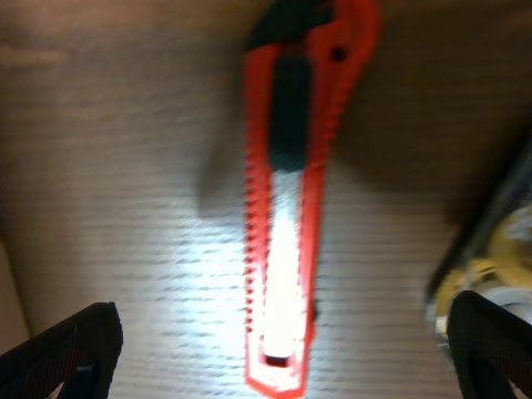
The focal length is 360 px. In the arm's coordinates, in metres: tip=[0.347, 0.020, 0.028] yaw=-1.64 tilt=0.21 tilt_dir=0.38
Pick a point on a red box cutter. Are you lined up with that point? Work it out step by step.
Red box cutter: at (292, 200)
Spot straight below the gripper: (280, 271)
Offset right in the image ≈ 0.004 m
Offset up in the image ≈ 0.026 m
Image right, in the arm's axes = (cos(yaw), sin(yaw)) = (cos(-1.64), sin(-1.64)) = (-0.069, -0.998)
Image up, in the arm's axes = (-sin(yaw), cos(yaw)) = (0.998, -0.069)
Move = offset right × image right + offset up × image up = 0.004 × (-0.069, -0.998) + 0.026 × (0.998, -0.069) = (0.026, -0.006) m
New position = tip + move = (0.347, 0.020) + (0.026, -0.006) = (0.373, 0.014) m
Length of the move = √(0.026² + (-0.006)²) = 0.027 m
Lined up (within 0.02 m)? 0.027 ≥ 0.02, so no
